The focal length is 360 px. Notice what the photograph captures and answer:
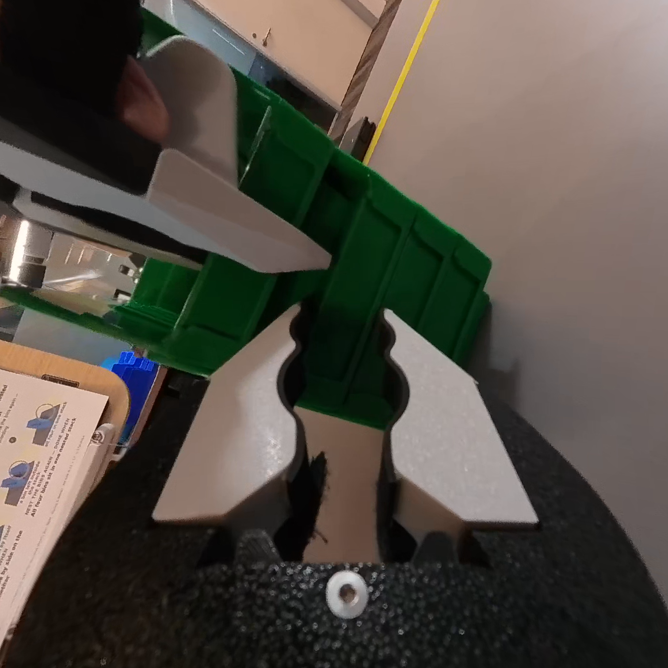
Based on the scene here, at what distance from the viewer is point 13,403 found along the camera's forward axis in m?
0.410

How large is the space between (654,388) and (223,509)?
149 millimetres

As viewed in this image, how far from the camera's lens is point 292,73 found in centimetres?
361.0

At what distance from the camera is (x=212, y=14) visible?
3.294 meters

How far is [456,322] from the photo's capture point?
178 millimetres

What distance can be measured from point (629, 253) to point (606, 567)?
145 mm

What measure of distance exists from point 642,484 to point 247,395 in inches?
5.31

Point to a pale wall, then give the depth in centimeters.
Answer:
(608, 153), 17.6 centimeters

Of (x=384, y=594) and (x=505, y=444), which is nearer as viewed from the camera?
(x=384, y=594)

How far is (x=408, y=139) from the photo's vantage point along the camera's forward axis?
39.1 centimetres

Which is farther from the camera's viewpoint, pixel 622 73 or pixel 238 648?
pixel 622 73

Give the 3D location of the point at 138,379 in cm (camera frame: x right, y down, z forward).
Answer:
(-90.1, 21.1, 166.1)

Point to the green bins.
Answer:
(383, 244)

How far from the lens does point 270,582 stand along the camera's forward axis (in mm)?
50

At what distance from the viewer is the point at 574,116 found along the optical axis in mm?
203

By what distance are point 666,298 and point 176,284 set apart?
13.63 inches

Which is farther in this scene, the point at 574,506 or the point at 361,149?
the point at 361,149

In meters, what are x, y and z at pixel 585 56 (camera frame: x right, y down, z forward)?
(0.149, -0.164, 0.213)

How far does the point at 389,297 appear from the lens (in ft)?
0.518
